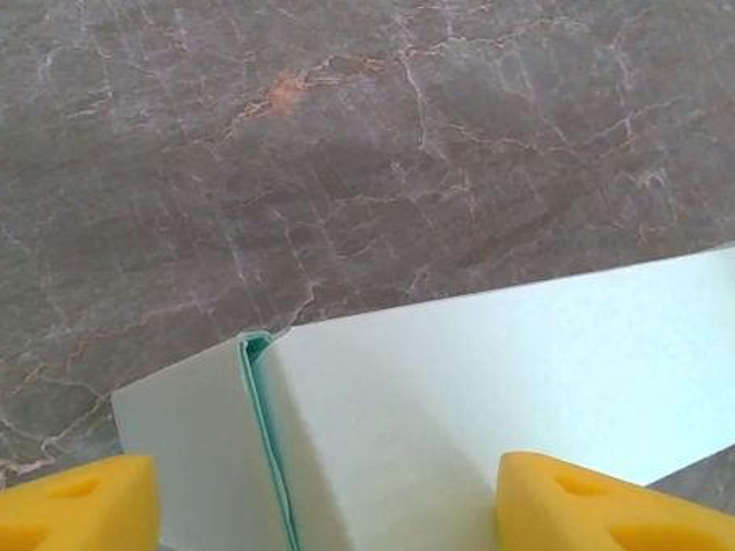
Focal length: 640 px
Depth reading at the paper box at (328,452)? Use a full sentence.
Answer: The range from the camera to the paper box is 0.092 metres.
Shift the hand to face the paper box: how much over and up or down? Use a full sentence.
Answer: In the wrist camera view, aligning the jaws with the paper box takes a move of 0.001 metres to the right and 0.005 metres up.
